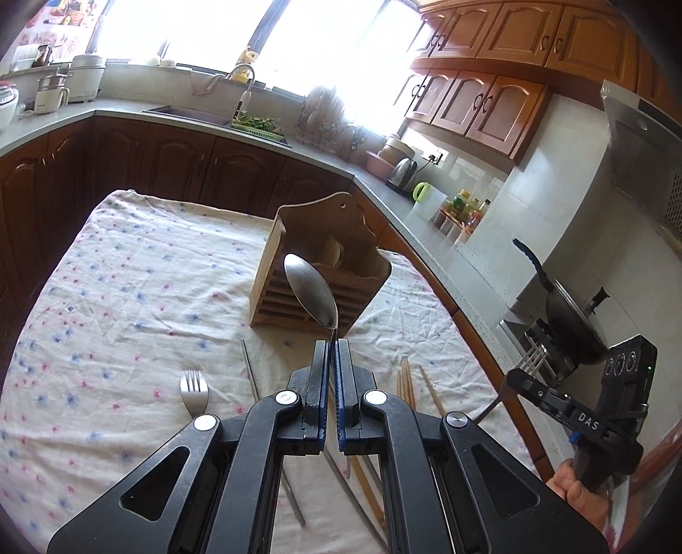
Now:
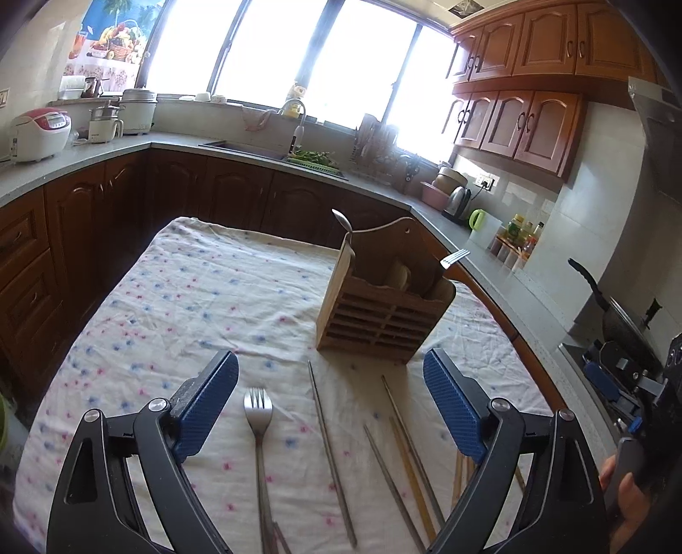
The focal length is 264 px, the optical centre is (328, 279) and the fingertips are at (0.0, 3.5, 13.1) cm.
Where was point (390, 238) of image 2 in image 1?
[324, 213]
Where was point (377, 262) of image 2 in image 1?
[309, 238]
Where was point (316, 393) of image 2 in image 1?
[251, 372]
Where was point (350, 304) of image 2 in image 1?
[281, 281]
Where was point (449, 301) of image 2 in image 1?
[385, 277]
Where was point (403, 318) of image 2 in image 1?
[336, 294]
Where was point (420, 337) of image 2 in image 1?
[355, 313]
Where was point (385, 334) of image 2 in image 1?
[319, 310]
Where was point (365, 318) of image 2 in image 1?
[297, 295]
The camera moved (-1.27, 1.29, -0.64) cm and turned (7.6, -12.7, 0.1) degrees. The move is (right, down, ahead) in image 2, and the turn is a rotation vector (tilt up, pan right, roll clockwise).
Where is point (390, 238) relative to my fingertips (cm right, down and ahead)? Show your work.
In image 1: (324, 213)
Lens distortion: small
Corrected for the turn = (324, 213) rotated by (-7.6, 12.7, -0.1) degrees = (383, 248)
Shift in y = 248 - 238 = 10 px
Pixels from centre = 248 - 279 = -31 px
Depth = (focal length * move down - pixels from centre * move ahead) / shift = (264 * 1.29 - (-31) * (-0.64)) / 10 = (340.56 - 19.84) / 10 = 320.72 / 10 = 32.1 cm
Right of the camera ≈ 7.8 cm
Down from the camera ≈ -5.2 cm
Offset = (right, down, depth) - fingertips = (7.8, -5.2, 32.1) - (0.0, 3.5, 13.1) = (7.8, -8.7, 19.0) cm
Between the fingers? no
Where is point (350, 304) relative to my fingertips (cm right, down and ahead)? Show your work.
In image 1: (281, 281)
Lens distortion: small
Corrected for the turn = (281, 281) rotated by (-7.6, 12.7, -0.1) degrees = (340, 316)
Shift in y = 316 - 304 = 12 px
Pixels from centre = 316 - 279 = 37 px
Depth = (focal length * move down - pixels from centre * move ahead) / shift = (264 * 1.29 - 37 * (-0.64)) / 12 = (340.56 - (-23.68)) / 12 = 364.24 / 12 = 30.4 cm
Right of the camera = (x - centre x) * depth / focal length = (350 - 328) * 30.4 / 264 = 2.5 cm
Down from the camera = (y - centre y) * depth / focal length = (304 - 279) * 30.4 / 264 = 2.9 cm
Offset = (right, down, depth) - fingertips = (2.5, 2.9, 30.4) - (0.0, 3.5, 13.1) = (2.5, -0.6, 17.3) cm
Between the fingers? no
